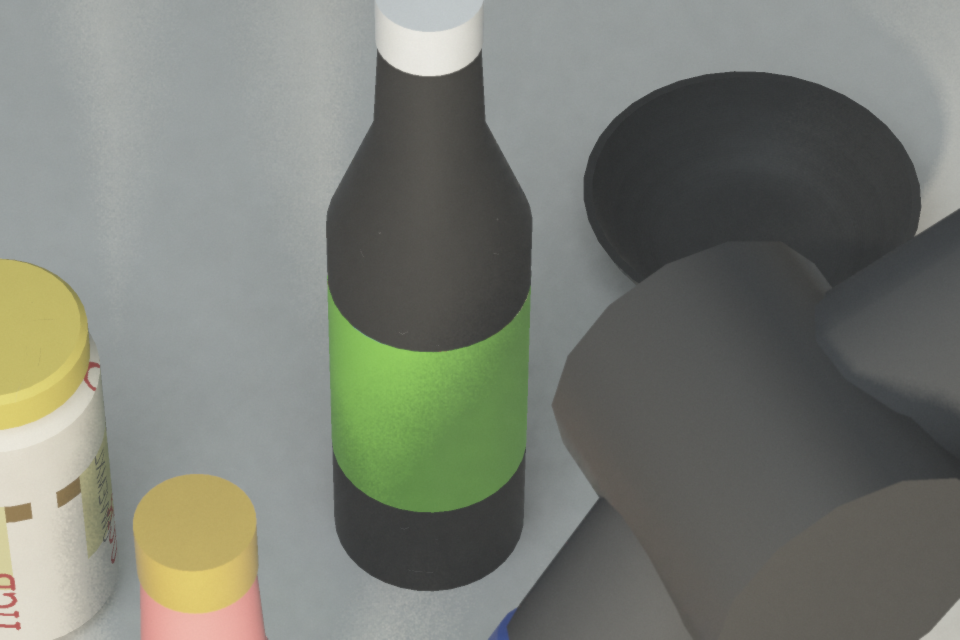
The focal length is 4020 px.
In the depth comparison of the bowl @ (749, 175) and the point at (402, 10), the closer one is the point at (402, 10).
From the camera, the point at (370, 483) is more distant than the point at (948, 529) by 33 centimetres.
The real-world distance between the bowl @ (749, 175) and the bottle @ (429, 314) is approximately 24 centimetres.
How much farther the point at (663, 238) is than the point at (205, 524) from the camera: 37 centimetres.
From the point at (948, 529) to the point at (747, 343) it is 6 centimetres.
